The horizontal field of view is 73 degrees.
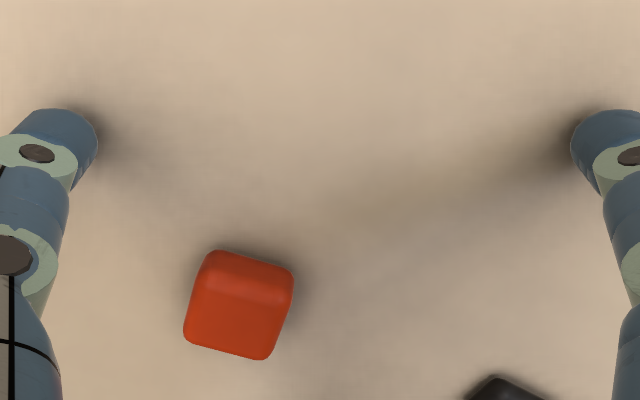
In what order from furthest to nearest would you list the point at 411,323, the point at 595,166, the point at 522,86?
the point at 411,323, the point at 522,86, the point at 595,166

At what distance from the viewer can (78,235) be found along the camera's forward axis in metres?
0.139

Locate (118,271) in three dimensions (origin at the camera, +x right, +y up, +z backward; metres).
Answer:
(-0.067, -0.024, -0.145)

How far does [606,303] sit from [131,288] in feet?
0.528

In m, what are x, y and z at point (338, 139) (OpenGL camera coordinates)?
(0.005, 0.017, -0.123)

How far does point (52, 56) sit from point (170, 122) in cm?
3.4

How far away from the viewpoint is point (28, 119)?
10.5 cm

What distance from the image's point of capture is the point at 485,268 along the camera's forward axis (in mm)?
141

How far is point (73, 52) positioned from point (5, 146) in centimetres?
3.6

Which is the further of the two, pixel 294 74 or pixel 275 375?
pixel 275 375

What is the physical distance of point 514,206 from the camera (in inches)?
5.14

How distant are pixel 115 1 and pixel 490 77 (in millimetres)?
98

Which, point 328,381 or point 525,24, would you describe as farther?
point 328,381

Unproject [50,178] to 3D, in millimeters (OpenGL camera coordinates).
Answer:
(-56, 4, -90)

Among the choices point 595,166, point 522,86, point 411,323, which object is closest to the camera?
point 595,166

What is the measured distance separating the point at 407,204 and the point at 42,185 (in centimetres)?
9.4

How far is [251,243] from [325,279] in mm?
27

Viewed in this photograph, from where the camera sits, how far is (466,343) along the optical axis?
6.10 inches

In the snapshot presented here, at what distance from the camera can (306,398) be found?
0.556ft

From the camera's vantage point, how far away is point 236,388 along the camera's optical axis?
0.551 feet

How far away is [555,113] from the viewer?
0.118 m

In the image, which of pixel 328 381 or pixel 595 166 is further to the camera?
pixel 328 381

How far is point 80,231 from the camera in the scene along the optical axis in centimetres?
13.8
